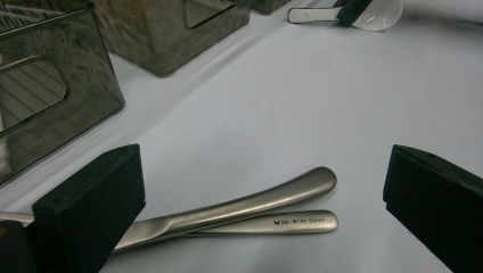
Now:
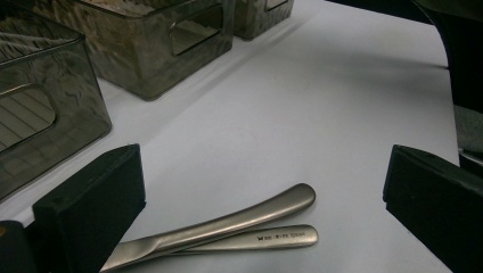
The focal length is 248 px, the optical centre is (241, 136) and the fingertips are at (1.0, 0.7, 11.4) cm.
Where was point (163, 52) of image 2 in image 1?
[177, 26]
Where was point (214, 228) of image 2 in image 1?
[229, 210]
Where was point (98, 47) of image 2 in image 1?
[109, 19]
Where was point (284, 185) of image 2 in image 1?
[302, 168]
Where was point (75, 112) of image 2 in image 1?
[87, 87]
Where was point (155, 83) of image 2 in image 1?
[168, 59]
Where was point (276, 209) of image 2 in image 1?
[293, 193]
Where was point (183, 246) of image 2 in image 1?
[197, 228]
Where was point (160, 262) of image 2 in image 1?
[173, 242]
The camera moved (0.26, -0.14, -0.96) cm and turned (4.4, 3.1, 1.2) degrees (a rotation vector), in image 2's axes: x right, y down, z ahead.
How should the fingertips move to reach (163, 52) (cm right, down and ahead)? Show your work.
Same point in image 1: (177, 26)
Lens distortion: small
Without the rotation = (177, 26) rotated by (-4.4, -3.1, -1.2) degrees = (163, 48)
Shift in y = 48 - 52 = -4 px, too small to triangulate
Depth: about 21.6 cm
Right of the camera = (x - centre x) * depth / focal length = (163 - 241) * 21.6 / 248 = -6.8 cm
Down from the camera = (y - centre y) * depth / focal length = (52 - 136) * 21.6 / 248 = -7.3 cm
From the fingertips = (right, down, depth) - fingertips = (-6.8, -7.3, 21.6) - (1.0, 0.7, 11.4) = (-7.8, -8.0, 10.2) cm
Between the fingers? no
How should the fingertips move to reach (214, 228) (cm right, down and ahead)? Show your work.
Same point in image 1: (229, 210)
Lens distortion: small
Without the rotation = (229, 210) rotated by (-4.4, -3.1, -1.2) degrees = (217, 232)
Shift in y = 232 - 228 = 4 px, too small to triangulate
Depth: about 14.6 cm
Right of the camera = (x - centre x) * depth / focal length = (214 - 241) * 14.6 / 248 = -1.6 cm
Down from the camera = (y - centre y) * depth / focal length = (228 - 136) * 14.6 / 248 = 5.4 cm
From the fingertips = (right, down, depth) - fingertips = (-1.6, 5.4, 14.6) - (1.0, 0.7, 11.4) = (-2.6, 4.7, 3.2) cm
Between the fingers? no
